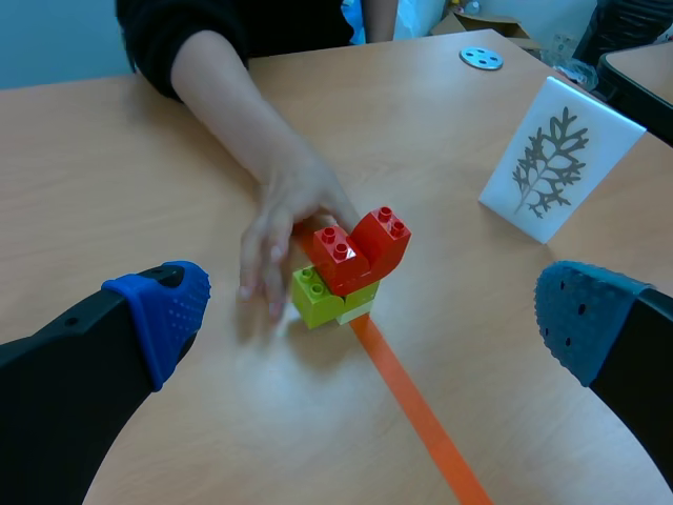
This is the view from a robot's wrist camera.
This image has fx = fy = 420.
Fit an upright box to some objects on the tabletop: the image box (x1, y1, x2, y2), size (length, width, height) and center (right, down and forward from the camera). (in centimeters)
1. green toy block: [291, 266, 345, 329], [3.3, 3.3, 5.8], [-1.6, 4.2, 33.3] cm

